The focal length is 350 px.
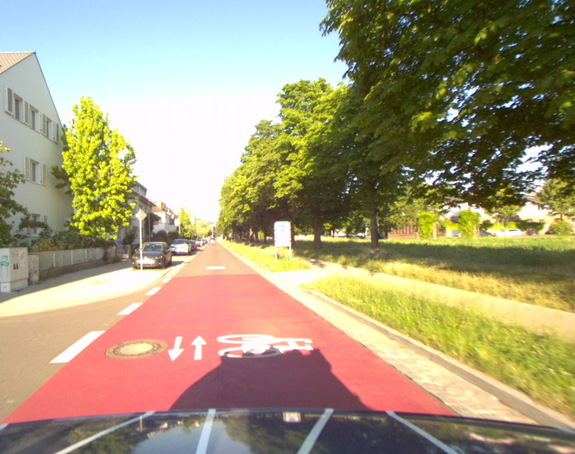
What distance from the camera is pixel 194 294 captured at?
33.2 feet

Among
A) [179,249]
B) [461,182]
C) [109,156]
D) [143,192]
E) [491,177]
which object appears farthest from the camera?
[143,192]

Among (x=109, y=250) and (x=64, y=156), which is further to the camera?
(x=109, y=250)

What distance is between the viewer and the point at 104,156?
20456 millimetres

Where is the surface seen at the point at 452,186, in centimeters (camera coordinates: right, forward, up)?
(548, 1385, 141)

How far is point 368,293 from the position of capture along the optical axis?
914 cm

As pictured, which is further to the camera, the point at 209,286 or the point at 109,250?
the point at 109,250

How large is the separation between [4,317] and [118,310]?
274 cm

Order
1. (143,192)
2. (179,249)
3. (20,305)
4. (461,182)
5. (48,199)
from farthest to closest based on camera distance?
(143,192) > (179,249) > (48,199) > (461,182) > (20,305)

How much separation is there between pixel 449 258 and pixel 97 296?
16645mm

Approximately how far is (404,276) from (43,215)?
18.0 metres

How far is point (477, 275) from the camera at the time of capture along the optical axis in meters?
12.5

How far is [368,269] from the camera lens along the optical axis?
15.6 m

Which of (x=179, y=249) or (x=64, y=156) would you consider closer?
(x=64, y=156)

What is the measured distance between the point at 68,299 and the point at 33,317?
1.91m

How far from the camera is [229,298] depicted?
31.6 feet

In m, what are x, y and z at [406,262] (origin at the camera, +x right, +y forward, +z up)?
(5.02, 17.15, -1.65)

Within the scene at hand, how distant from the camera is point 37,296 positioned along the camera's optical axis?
9.41 meters

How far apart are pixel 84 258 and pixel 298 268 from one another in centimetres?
1114

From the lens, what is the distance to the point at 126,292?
10.9 meters

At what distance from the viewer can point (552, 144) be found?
33.0 ft

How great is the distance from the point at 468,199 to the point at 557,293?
218 inches

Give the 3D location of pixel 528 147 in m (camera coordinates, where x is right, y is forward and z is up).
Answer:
(5.74, 10.29, 1.96)
